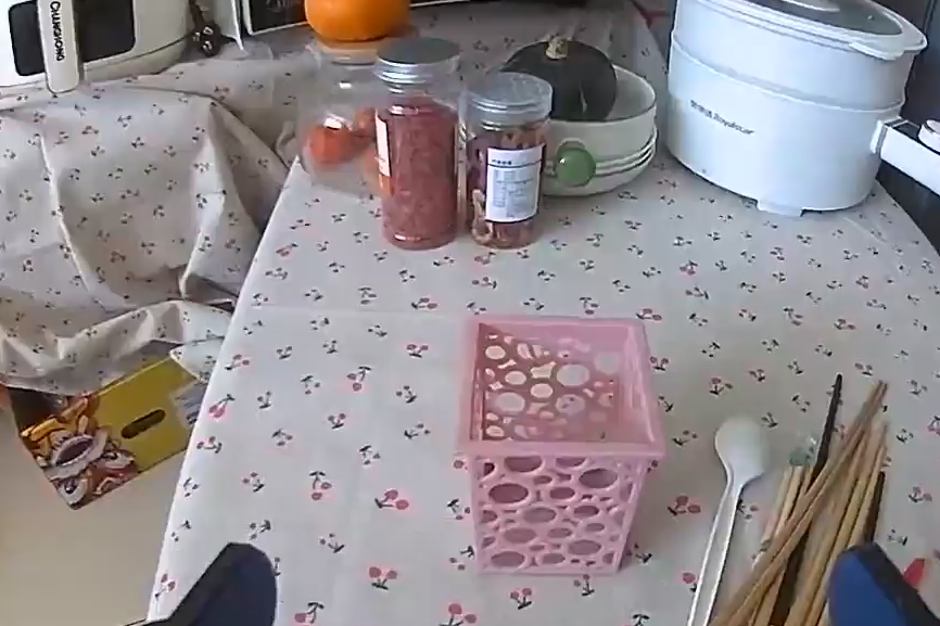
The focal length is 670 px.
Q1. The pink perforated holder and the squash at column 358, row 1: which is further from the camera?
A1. the squash

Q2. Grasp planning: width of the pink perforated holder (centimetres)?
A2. 7.2 cm

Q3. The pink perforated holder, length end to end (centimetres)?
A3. 11.7 cm

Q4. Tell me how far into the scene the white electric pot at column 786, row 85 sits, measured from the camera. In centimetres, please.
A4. 46.3 cm

